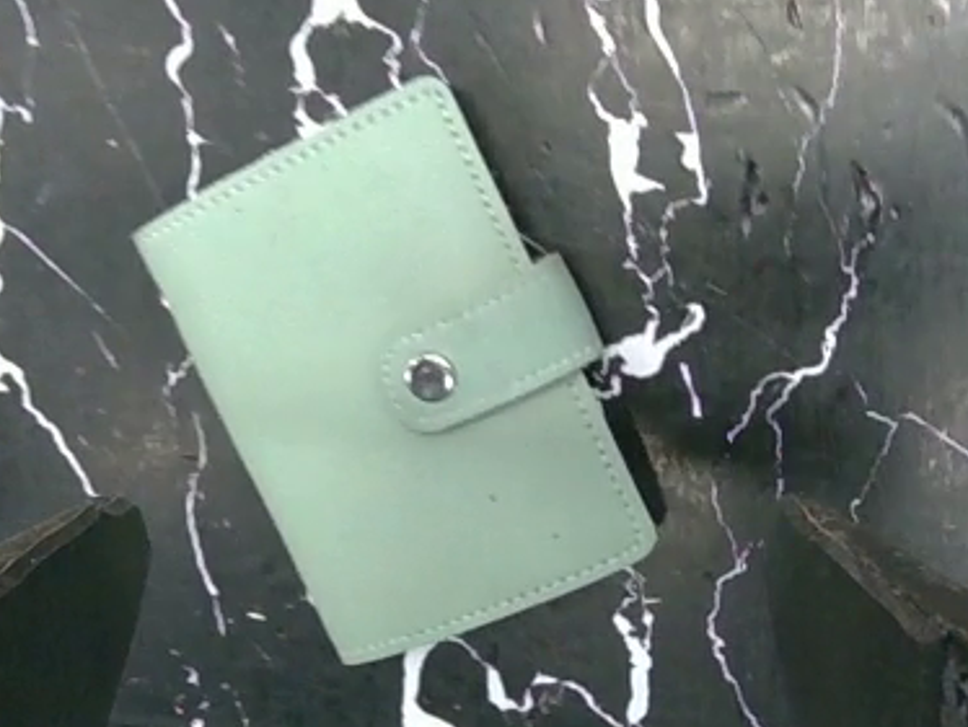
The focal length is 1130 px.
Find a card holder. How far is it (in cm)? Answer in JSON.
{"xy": [394, 345], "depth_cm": 22.5}
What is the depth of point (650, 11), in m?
0.21
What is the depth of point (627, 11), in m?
0.21
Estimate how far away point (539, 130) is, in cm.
22.4
